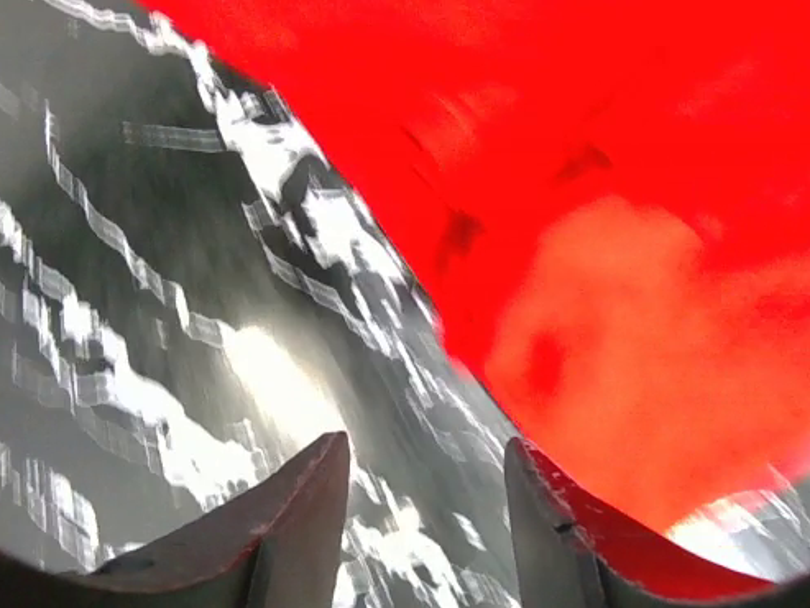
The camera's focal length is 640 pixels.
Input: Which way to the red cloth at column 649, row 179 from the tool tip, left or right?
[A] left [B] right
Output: [B]
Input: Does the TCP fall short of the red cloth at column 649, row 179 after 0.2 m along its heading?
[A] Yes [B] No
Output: [B]
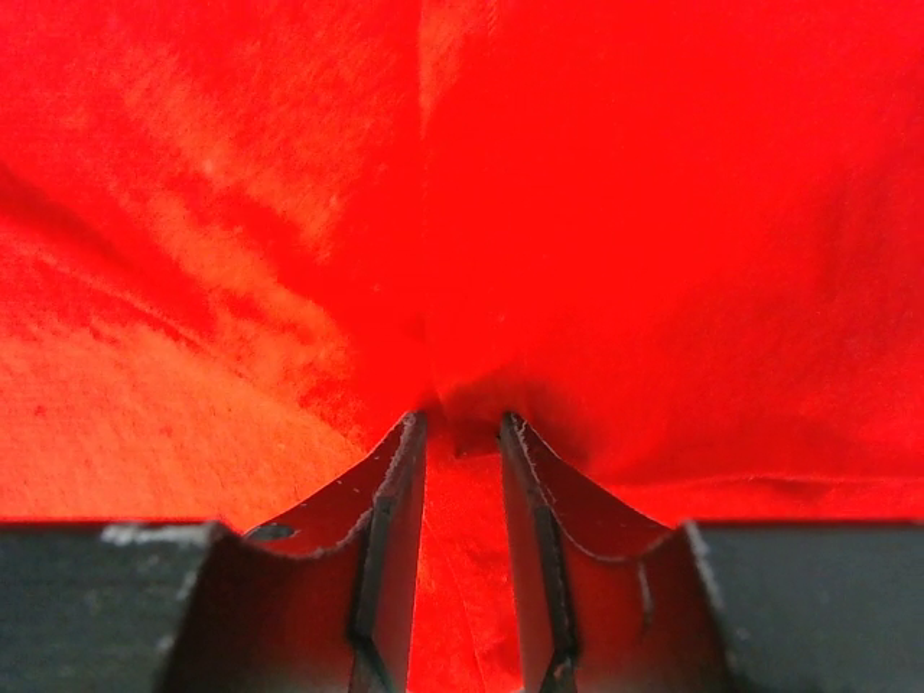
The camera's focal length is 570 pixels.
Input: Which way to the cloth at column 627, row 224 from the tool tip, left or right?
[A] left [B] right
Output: [B]
